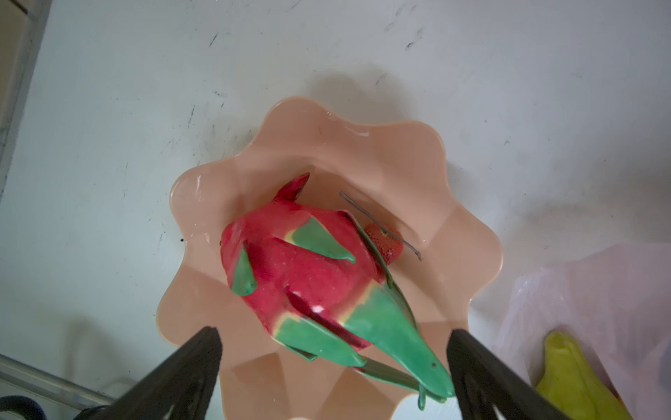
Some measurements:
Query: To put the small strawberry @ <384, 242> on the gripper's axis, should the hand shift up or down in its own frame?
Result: In the gripper frame, the vertical direction toward the small strawberry @ <384, 242> is down.
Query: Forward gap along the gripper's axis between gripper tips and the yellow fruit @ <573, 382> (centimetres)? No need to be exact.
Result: Looks like 6 centimetres.
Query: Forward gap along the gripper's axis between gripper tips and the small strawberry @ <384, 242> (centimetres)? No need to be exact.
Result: Looks like 10 centimetres.
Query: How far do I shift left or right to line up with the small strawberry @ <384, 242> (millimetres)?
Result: Roughly 41 millimetres to the right for the small strawberry @ <384, 242>.
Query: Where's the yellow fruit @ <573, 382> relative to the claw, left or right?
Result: I'm going with right.
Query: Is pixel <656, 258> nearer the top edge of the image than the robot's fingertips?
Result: Yes.
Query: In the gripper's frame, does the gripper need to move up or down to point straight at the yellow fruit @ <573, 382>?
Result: In the gripper frame, the vertical direction toward the yellow fruit @ <573, 382> is down.
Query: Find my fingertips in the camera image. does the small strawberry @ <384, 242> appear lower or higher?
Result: The small strawberry @ <384, 242> is higher in the camera image.
